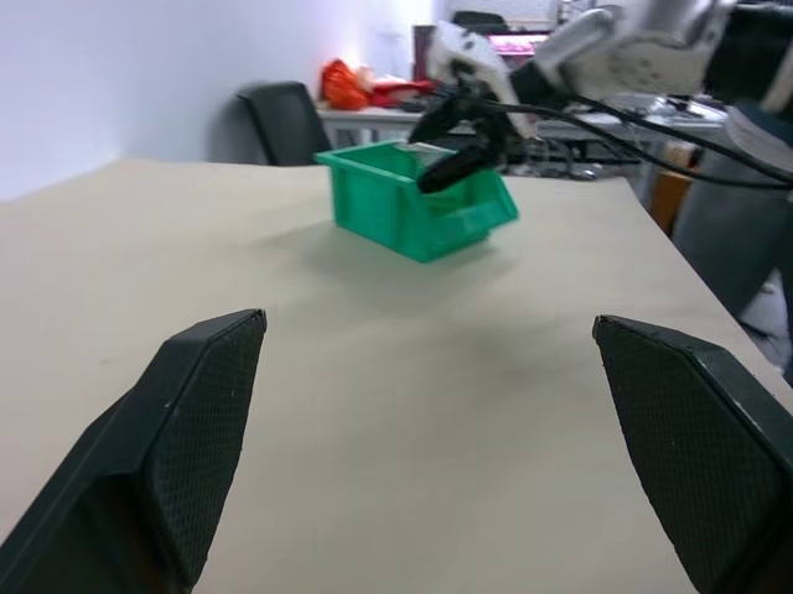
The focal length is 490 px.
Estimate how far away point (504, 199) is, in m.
0.47
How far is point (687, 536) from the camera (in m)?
0.07
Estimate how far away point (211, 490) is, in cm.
7.3
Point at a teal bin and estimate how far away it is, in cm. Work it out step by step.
Location: (381, 204)
Opposite edges: (330, 177), (494, 228)
Apparent span = √((494 − 330)² + (228 − 177)²) = 172 px
True span ≈ 17.3 cm
Depth = focal length × true span / apparent span = 490 × 17.3 / 172 = 49.3 cm
